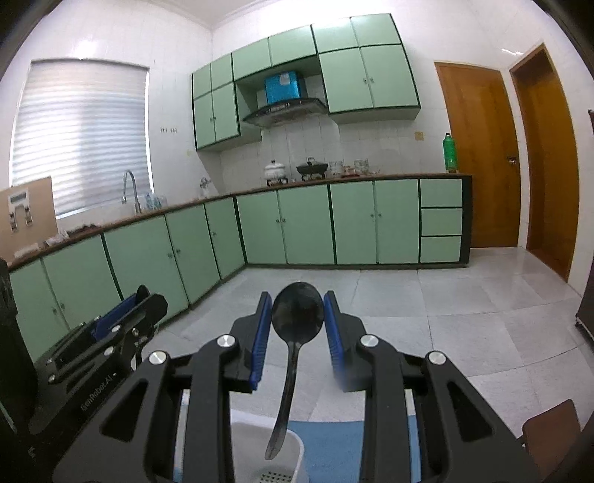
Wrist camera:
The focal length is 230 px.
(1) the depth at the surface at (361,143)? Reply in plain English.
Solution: I'd say 6.7 ft.
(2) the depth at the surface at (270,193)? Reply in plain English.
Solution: I'd say 6.5 ft.
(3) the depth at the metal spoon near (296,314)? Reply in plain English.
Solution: I'd say 0.4 ft.
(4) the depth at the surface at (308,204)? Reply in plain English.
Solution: I'd say 6.2 ft.
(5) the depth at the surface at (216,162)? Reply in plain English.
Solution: I'd say 8.5 ft.
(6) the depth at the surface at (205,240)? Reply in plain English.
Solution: I'd say 5.8 ft.
